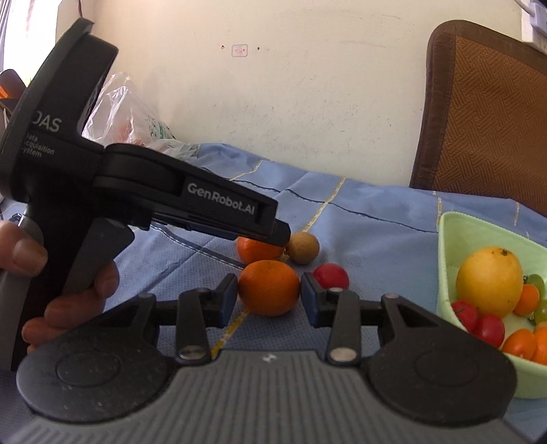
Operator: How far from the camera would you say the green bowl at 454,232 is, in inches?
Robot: approximately 7.6 in
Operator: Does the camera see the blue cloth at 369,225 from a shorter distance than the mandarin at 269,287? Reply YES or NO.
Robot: NO
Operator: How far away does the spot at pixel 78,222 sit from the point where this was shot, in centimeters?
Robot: approximately 7.9 cm
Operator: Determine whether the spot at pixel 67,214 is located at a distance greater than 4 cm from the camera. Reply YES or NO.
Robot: YES
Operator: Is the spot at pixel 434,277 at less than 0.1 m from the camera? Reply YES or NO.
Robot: NO
